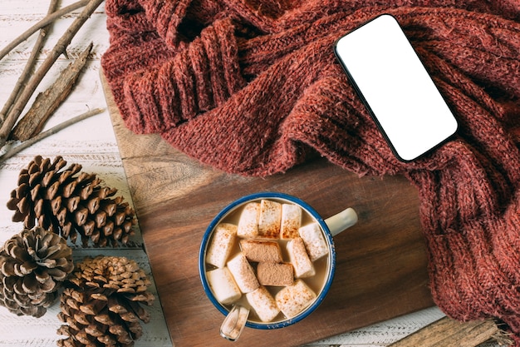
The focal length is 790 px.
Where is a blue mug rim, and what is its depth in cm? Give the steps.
Location: (268, 196)
Edges: (205, 231), (331, 283)
Size in pixels = √((331 − 205)² + (283 − 231)²) = 136 px
Physical size ≈ 11.1 cm
Depth = focal length × physical size ÷ size in pixels = 790 × 11.1 ÷ 136 = 64.5 cm
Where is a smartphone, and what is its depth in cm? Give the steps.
Location: (395, 87)
Edges: (359, 27), (432, 149)
Size in pixels = √((432 − 359)² + (149 − 27)²) = 142 px
Physical size ≈ 11.9 cm
Depth = focal length × physical size ÷ size in pixels = 790 × 11.9 ÷ 142 = 66.2 cm
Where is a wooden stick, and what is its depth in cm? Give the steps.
Location: (50, 100)
Edges: (17, 139), (92, 44)
Size in pixels = √((92 − 17)² + (139 − 44)²) = 121 px
Physical size ≈ 11.2 cm
Depth = focal length × physical size ÷ size in pixels = 790 × 11.2 ÷ 121 = 73.1 cm
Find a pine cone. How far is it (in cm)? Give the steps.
Location: (71, 204)
Edges: (19, 182), (132, 230)
Size in pixels = √((132 − 19)² + (230 − 182)²) = 123 px
Physical size ≈ 10.4 cm
Depth = focal length × physical size ÷ size in pixels = 790 × 10.4 ÷ 123 = 66.8 cm
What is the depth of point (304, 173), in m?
0.69
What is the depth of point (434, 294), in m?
0.68
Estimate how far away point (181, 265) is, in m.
0.68
